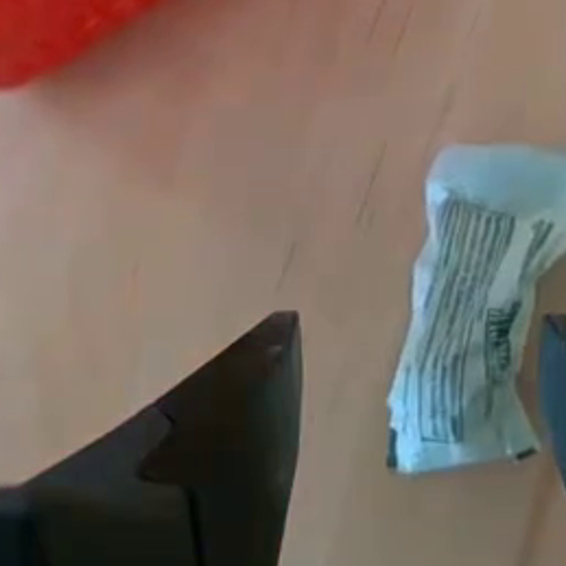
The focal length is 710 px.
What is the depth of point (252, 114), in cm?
12.8
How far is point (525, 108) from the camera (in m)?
0.123
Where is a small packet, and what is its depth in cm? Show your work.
Position in the image: (514, 195)
Edges: (455, 466), (525, 148)
Apparent size = sqrt((525 - 455)**2 + (466 - 148)**2) = 326 px
Real size ~ 5.6 cm
Depth = focal length * real size / apparent size = 710 * 5.6 / 326 = 12.2 cm
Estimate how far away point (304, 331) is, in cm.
12.6
